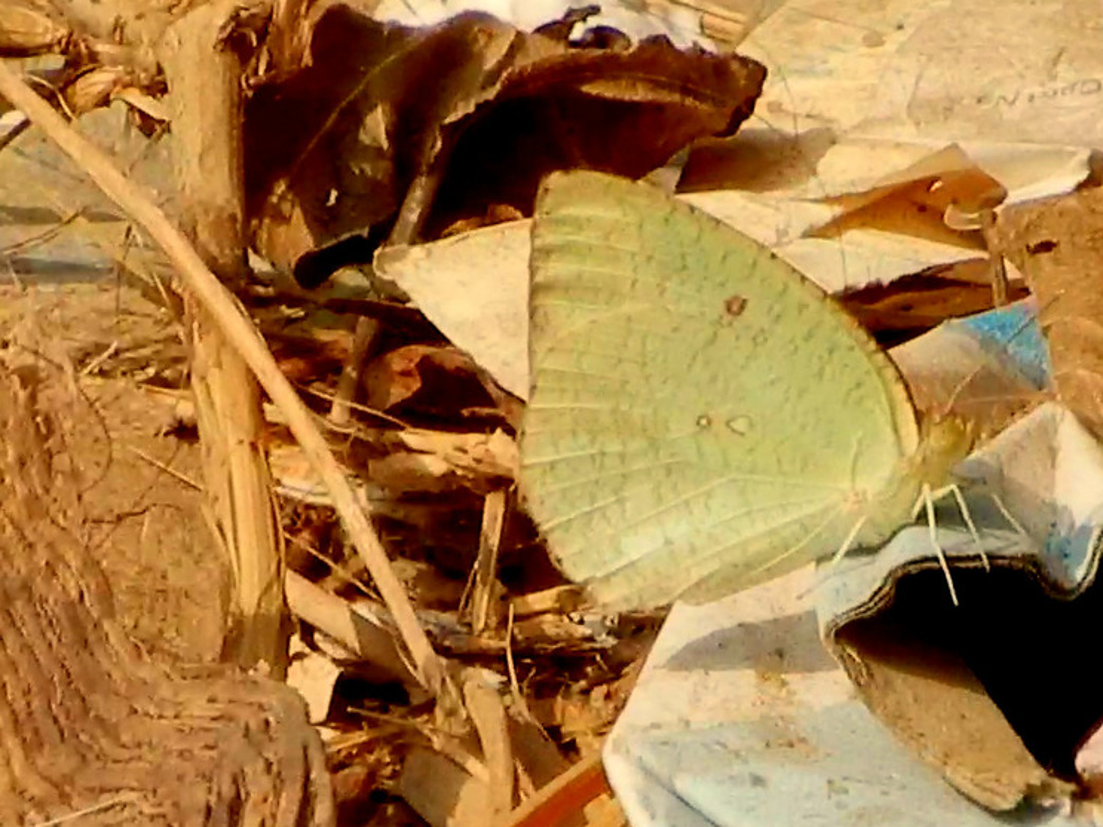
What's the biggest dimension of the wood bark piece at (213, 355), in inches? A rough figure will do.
2 inches
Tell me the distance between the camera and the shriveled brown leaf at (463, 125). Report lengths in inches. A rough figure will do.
9 inches
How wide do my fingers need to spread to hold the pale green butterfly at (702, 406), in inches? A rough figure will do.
1 inch
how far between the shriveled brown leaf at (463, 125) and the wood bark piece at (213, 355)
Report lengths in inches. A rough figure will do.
1 inch
